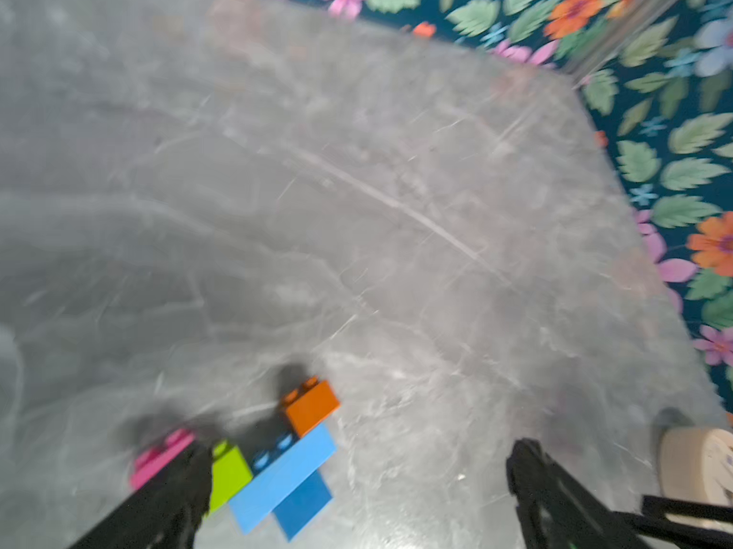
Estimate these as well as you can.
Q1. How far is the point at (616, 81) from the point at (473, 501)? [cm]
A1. About 69.0 centimeters, straight-line.

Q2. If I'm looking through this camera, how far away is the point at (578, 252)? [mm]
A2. Close to 431 millimeters.

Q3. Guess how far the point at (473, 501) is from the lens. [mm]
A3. 261 millimeters or so.

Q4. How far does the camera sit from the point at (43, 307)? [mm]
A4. The camera is 194 millimeters from the point at (43, 307).

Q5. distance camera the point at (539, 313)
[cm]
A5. That's 36.3 centimeters.

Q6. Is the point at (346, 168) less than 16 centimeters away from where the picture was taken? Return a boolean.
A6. false

